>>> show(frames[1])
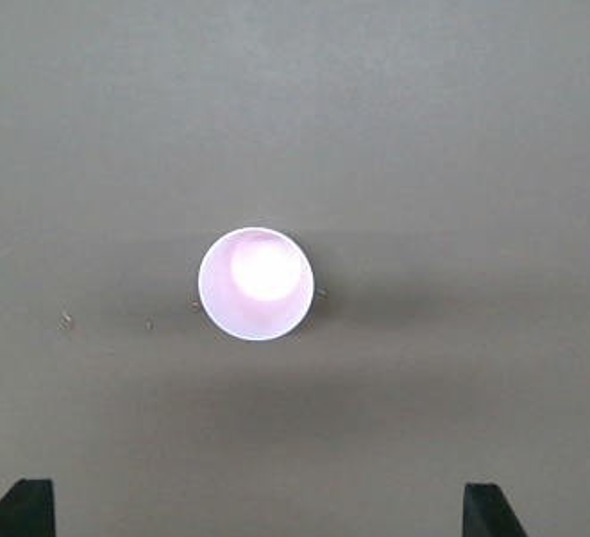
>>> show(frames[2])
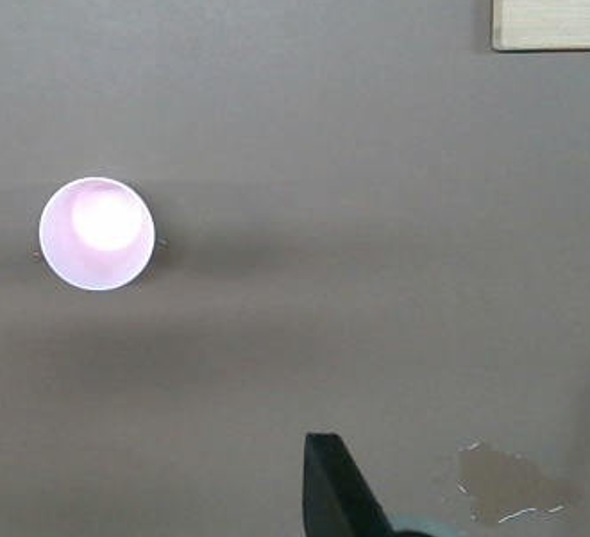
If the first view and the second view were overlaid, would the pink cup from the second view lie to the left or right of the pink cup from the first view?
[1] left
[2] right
[1] left
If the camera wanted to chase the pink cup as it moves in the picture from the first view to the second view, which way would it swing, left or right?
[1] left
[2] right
[1] left
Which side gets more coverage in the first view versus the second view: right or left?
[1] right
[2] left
[2] left
